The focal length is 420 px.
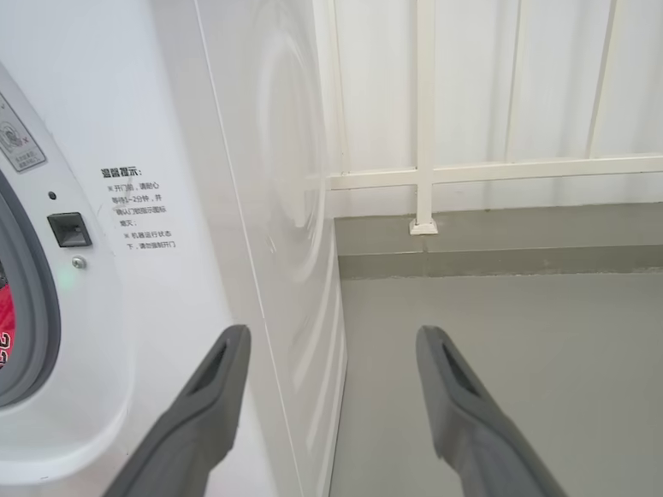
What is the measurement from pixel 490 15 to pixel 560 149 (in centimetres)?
38.8

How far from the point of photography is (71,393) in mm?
329

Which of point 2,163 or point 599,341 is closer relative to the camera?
point 2,163

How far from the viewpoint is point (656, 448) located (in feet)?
1.943

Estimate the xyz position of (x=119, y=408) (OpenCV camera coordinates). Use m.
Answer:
(-0.170, 0.127, 0.315)

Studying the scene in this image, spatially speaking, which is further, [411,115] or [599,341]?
[411,115]

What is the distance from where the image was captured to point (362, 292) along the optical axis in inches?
43.53

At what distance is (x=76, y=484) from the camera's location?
35.2 centimetres

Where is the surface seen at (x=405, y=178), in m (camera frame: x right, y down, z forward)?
(0.200, -0.189, 1.192)

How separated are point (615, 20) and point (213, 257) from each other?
3.690ft

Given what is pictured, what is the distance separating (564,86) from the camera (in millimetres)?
1132

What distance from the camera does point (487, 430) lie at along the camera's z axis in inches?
2.85

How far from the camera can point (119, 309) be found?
28.2 cm

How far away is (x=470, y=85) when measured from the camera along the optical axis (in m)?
1.177

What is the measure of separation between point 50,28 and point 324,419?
1.617 feet

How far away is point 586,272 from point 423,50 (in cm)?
67.8

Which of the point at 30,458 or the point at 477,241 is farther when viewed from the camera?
the point at 477,241
